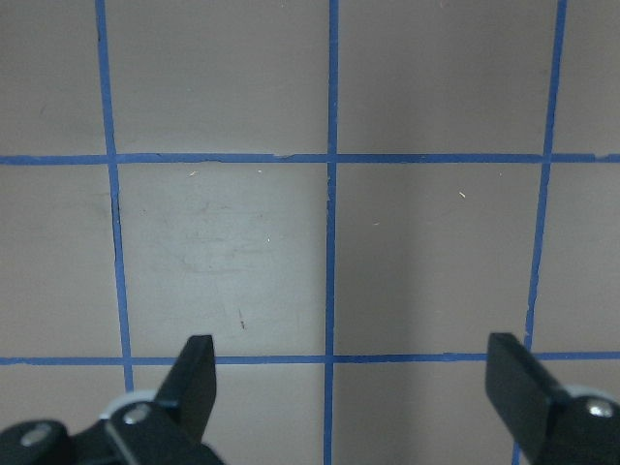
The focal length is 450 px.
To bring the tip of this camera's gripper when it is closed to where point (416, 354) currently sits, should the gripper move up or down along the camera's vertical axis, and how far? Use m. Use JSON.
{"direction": "down", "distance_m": 0.109}

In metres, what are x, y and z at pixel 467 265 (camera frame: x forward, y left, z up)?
(0.525, -0.173, -0.041)

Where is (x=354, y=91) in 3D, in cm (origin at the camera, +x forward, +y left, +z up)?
(48.5, -3.9, 14.9)

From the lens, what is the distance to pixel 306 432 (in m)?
0.56

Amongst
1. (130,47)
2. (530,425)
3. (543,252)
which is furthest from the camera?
(543,252)

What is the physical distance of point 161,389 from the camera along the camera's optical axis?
11.1 centimetres

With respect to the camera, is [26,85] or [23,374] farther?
[23,374]

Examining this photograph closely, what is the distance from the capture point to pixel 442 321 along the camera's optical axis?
53.8cm

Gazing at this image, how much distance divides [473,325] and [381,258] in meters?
0.14

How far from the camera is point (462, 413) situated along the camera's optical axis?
0.56m

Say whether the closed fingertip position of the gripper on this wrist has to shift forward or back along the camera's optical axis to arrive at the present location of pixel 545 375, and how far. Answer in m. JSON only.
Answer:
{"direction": "back", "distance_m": 0.045}

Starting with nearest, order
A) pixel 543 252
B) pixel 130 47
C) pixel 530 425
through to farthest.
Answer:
1. pixel 530 425
2. pixel 130 47
3. pixel 543 252

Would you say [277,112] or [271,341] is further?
[271,341]

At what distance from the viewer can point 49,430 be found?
0.09 metres

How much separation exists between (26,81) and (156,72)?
13.6 centimetres

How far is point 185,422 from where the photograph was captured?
11.3 centimetres

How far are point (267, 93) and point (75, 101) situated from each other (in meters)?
0.20

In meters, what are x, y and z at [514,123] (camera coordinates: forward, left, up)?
(0.496, -0.216, 0.118)

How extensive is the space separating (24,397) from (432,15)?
0.64 metres

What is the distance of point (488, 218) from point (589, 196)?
4.62 inches

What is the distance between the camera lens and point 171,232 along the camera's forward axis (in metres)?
0.51

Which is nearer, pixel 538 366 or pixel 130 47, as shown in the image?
pixel 538 366

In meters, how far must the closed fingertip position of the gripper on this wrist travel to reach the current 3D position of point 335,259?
0.36

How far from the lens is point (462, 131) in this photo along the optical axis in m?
0.50

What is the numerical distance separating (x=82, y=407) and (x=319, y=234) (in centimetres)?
35.5

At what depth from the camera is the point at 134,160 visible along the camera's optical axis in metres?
0.49

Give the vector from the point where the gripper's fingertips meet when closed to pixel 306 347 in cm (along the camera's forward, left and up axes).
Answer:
(38.0, 2.5, -10.0)
